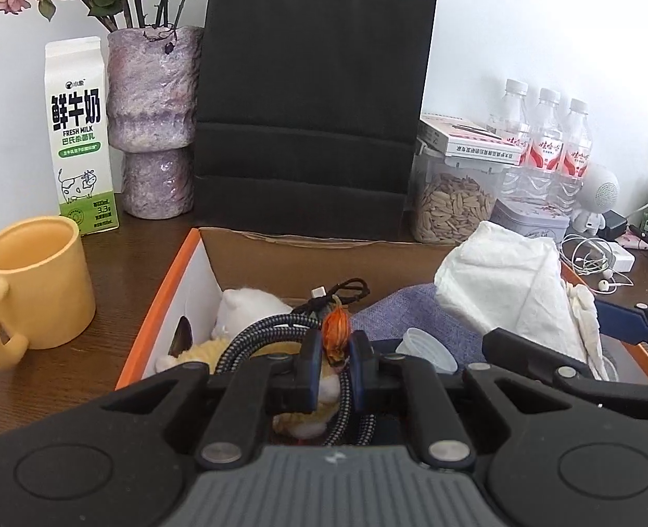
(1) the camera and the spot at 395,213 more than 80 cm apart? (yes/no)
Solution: No
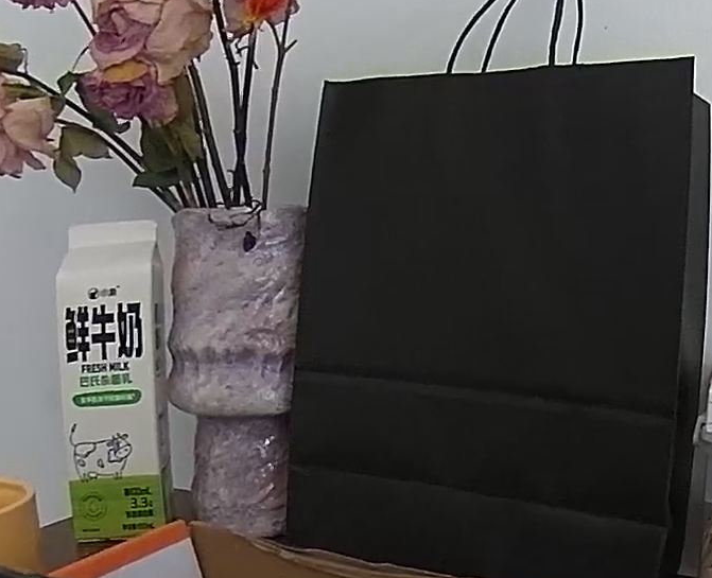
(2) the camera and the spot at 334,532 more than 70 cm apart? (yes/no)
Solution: No
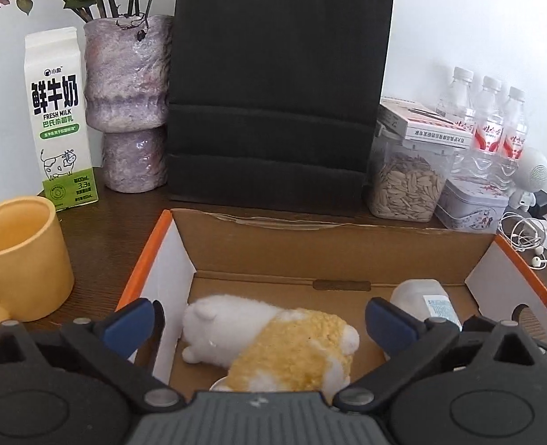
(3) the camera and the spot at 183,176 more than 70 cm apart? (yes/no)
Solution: No
